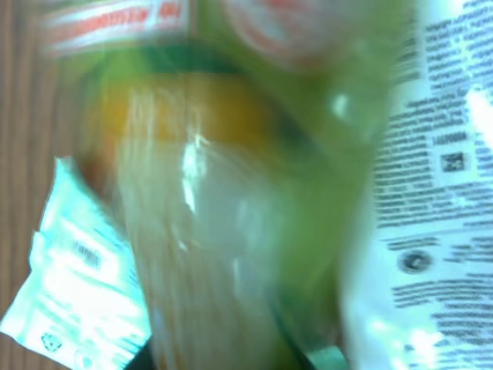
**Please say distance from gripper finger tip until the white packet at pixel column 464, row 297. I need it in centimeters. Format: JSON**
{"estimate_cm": 7.0}

